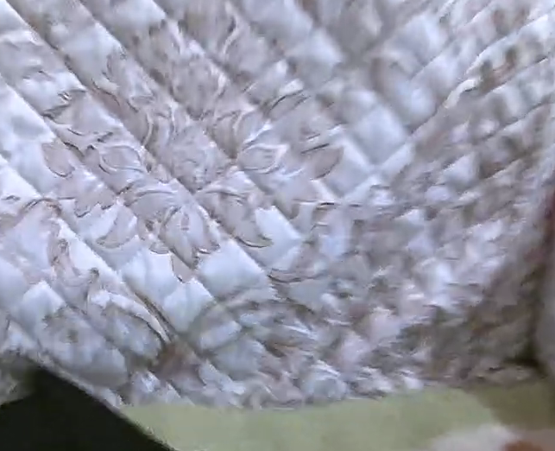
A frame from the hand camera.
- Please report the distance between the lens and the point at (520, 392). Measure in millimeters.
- I'd say 476 millimeters.
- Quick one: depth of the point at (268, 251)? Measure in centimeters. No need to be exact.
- Looks like 35 centimeters.
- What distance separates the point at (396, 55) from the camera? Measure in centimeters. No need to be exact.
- Somewhere near 36 centimeters.
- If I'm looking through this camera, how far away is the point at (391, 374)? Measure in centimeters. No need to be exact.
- Approximately 45 centimeters.
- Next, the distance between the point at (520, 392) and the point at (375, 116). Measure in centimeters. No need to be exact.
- Looks like 31 centimeters.
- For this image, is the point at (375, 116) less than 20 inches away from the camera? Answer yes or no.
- Yes
